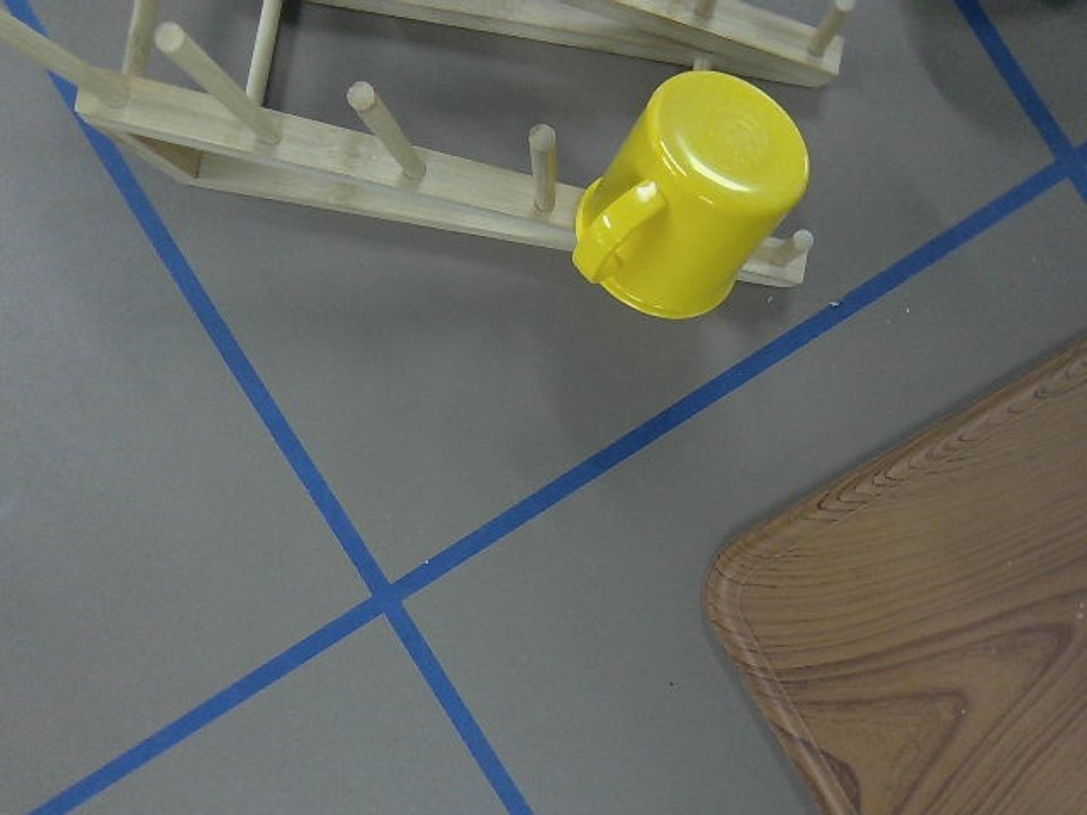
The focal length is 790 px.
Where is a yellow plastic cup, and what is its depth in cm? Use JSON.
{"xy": [697, 194], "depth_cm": 27.4}
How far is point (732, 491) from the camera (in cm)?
38.7
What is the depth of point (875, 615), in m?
0.375
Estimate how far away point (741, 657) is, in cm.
37.8
